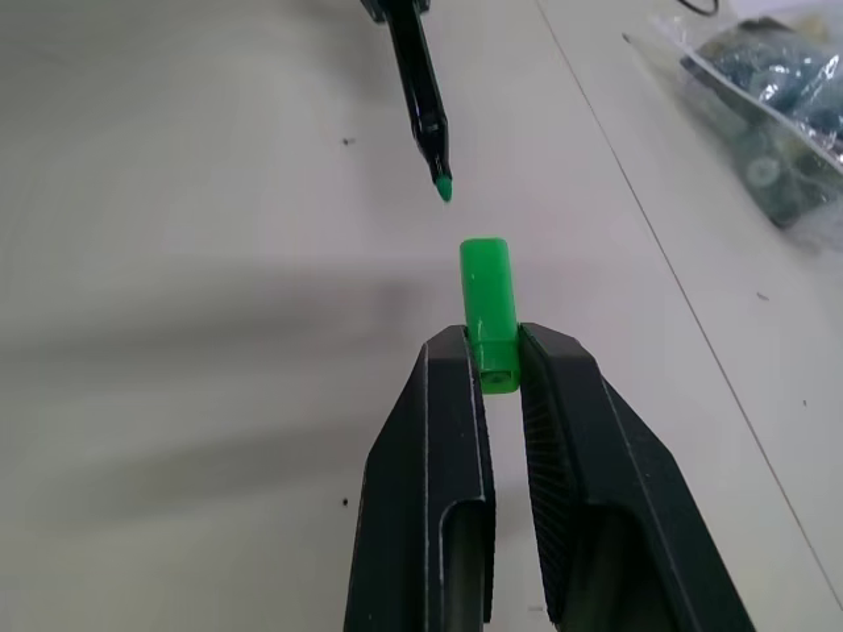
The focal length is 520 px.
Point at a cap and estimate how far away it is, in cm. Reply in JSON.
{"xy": [488, 307], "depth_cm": 10.1}
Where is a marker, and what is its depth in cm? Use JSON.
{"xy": [419, 92], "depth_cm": 17.9}
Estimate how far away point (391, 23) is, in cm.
18.9
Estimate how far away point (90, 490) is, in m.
0.12
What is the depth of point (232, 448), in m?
0.14
